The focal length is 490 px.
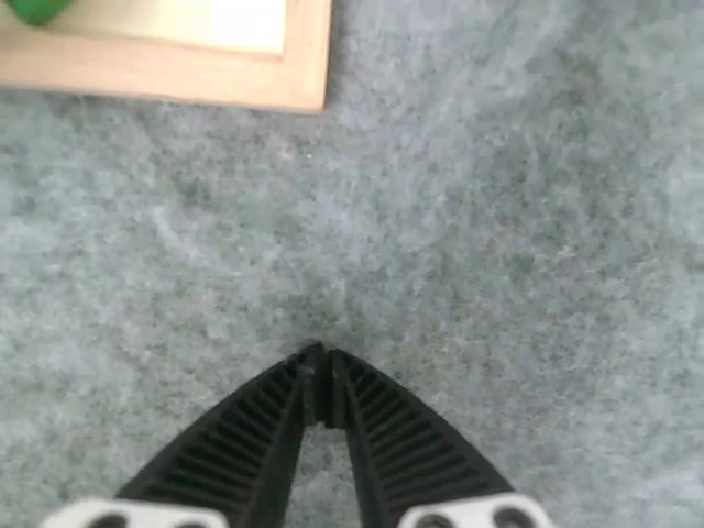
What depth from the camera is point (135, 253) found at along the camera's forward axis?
0.368ft

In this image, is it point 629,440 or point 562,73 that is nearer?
point 562,73

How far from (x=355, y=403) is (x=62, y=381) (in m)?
0.071

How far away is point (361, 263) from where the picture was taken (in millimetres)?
119

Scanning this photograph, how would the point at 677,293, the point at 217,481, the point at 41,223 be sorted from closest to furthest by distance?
the point at 217,481
the point at 41,223
the point at 677,293

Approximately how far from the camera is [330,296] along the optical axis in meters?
0.119

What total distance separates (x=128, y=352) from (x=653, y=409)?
0.453 feet

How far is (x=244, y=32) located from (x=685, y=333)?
0.435 feet

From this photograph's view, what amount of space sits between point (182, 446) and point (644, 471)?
12.7 cm

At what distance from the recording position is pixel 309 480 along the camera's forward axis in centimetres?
12.8

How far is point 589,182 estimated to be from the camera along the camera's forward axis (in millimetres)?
121

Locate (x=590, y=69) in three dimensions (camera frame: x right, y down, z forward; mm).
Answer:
(53, -45, 115)

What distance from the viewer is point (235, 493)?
0.258 feet

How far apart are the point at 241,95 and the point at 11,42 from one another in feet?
0.143

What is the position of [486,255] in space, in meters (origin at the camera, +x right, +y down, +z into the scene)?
(0.031, -0.002, 0.122)

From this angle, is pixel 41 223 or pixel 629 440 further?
pixel 629 440

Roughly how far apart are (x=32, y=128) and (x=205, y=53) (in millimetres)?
41

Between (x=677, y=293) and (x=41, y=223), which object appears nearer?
(x=41, y=223)

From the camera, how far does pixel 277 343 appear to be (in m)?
0.120

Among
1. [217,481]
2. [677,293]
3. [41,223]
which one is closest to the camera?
[217,481]

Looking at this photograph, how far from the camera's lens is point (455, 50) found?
4.38 inches

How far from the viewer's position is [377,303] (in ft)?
0.397

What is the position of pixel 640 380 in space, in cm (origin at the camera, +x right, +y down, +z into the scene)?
(7.5, 3.1, 13.4)
